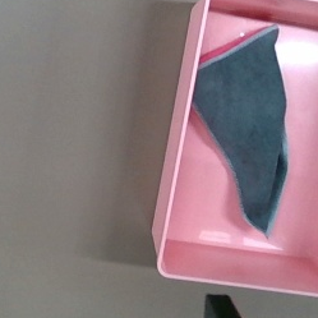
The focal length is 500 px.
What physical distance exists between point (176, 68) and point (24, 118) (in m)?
0.20

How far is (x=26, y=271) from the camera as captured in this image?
62.7 cm

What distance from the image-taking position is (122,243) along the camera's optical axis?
64.3cm

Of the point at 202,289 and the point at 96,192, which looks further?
the point at 202,289

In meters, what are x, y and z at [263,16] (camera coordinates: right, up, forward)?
(0.126, 0.174, 0.610)

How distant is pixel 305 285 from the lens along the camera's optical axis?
60.2 cm

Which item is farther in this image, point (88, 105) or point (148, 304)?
point (148, 304)

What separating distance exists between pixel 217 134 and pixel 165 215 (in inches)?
5.26

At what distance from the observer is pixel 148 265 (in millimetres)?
654

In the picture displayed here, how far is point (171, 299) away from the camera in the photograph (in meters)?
0.67

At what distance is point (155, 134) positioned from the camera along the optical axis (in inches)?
24.63

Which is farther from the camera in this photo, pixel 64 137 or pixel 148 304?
pixel 148 304

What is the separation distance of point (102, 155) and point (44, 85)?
114mm

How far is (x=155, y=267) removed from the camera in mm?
656

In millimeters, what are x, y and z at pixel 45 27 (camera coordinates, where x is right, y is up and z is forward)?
(-137, 159, 576)

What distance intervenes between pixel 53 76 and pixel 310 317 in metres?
0.47

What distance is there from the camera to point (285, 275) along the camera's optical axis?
0.62m
